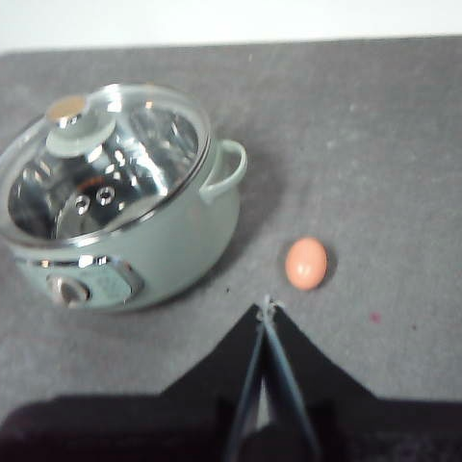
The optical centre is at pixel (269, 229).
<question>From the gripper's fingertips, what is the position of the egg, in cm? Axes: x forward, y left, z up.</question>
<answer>(30.3, -3.6, -0.6)</answer>
